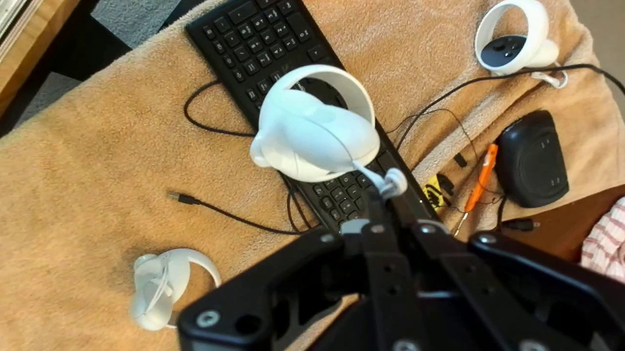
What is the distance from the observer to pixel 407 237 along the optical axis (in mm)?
131

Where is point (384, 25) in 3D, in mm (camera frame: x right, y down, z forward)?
(92, -203, 478)

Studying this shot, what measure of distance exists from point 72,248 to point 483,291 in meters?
0.466

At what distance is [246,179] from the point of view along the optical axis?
1.498 feet

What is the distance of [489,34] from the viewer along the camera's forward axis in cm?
51.2

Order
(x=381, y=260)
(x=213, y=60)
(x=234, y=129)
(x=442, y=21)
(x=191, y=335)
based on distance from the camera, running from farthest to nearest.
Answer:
1. (x=442, y=21)
2. (x=234, y=129)
3. (x=213, y=60)
4. (x=381, y=260)
5. (x=191, y=335)

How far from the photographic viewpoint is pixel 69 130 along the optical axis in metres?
0.405

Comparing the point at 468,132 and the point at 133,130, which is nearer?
the point at 133,130

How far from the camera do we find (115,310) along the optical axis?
43.6 centimetres

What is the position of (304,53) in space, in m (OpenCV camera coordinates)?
(-0.013, -0.152, 0.438)

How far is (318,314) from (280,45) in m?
0.373

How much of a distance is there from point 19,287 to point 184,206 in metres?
0.200

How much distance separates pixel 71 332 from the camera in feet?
1.400

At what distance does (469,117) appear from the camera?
50.7 cm

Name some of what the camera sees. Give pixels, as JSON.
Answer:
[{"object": "console", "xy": [312, 131]}]

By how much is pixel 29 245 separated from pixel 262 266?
43.6 centimetres

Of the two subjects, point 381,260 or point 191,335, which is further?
point 381,260

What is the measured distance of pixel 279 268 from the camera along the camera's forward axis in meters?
0.103
